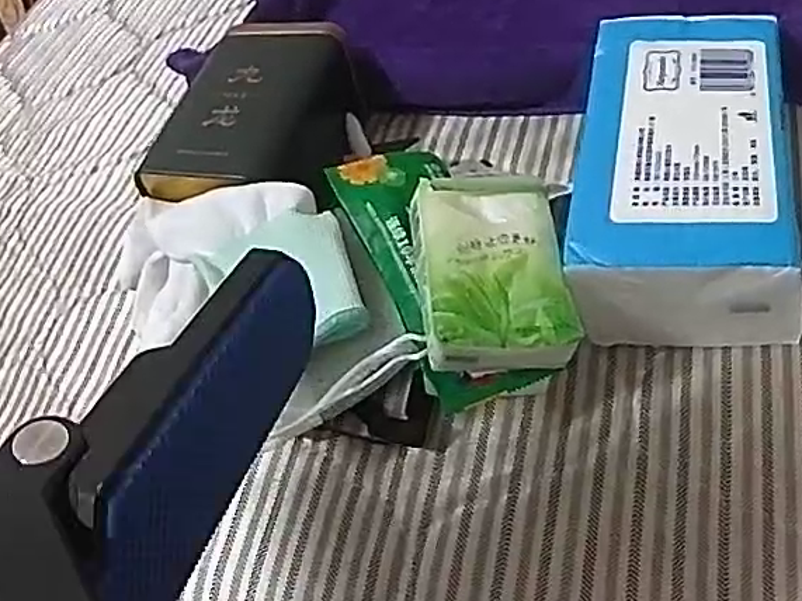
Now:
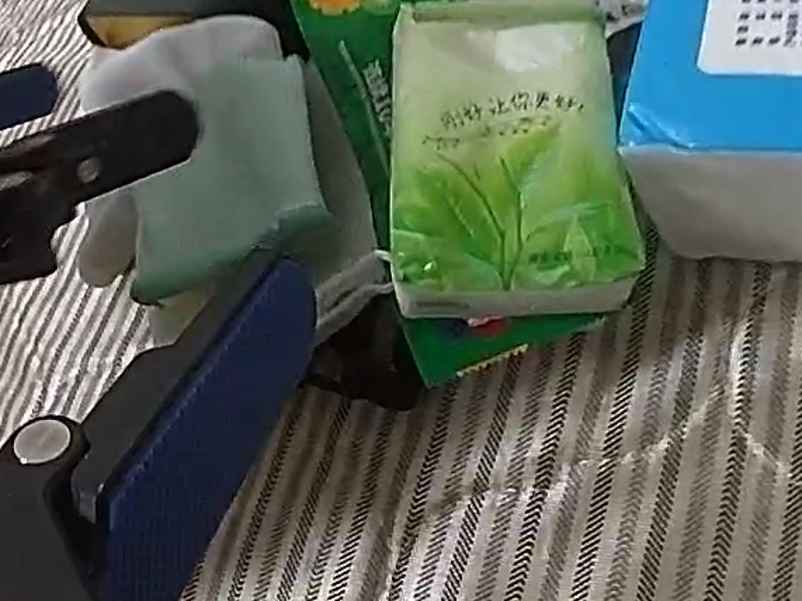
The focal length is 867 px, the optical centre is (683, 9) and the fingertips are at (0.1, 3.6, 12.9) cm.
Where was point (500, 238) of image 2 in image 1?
[497, 318]
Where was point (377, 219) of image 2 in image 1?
[405, 316]
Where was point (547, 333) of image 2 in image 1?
[513, 389]
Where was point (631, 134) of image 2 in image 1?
[570, 259]
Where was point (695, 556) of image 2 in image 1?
[620, 531]
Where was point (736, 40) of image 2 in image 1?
[632, 203]
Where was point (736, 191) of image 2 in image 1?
[637, 295]
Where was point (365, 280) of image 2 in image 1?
[398, 353]
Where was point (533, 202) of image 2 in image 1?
[515, 298]
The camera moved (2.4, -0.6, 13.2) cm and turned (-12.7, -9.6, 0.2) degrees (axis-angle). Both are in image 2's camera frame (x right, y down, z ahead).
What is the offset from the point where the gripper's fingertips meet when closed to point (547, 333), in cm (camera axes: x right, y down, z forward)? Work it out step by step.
In image 1: (513, 389)
Lens distortion: too large to triangulate
Depth by eye ~ 19.1 cm
Right of the camera ~ -3.2 cm
Down from the camera ~ 7.6 cm
From the fingertips = (right, down, depth) - fingertips = (-3.2, 7.6, 19.1) - (0.1, 3.6, 12.9) = (-3.3, 4.0, 6.2) cm
Between the fingers? no
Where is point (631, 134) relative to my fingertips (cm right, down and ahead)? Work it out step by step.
In image 1: (570, 259)
Lens distortion: small
With the camera's turn undone = (570, 259) rotated by (12.7, 9.6, -0.2) degrees = (718, 59)
Disparity in x = 718 - 631 = 87 px
Pixels from centre = 718 - 683 = 35 px
Depth = (focal length * move right - pixels from centre * move ahead) / disparity = (867 * 2.4 - 35 * 13.2) / 87 = (2080.8 - 462) / 87 = 1618.8 / 87 = 18.6 cm
Right of the camera = (x - centre x) * depth / focal length = (631 - 683) * 18.6 / 867 = -1.1 cm
Down from the camera = (y - centre y) * depth / focal length = (134 - 9) * 18.6 / 867 = 2.7 cm
From the fingertips = (right, down, depth) - fingertips = (-1.1, 2.7, 18.6) - (0.1, 3.6, 12.9) = (-1.2, -0.9, 5.7) cm
Between the fingers? no
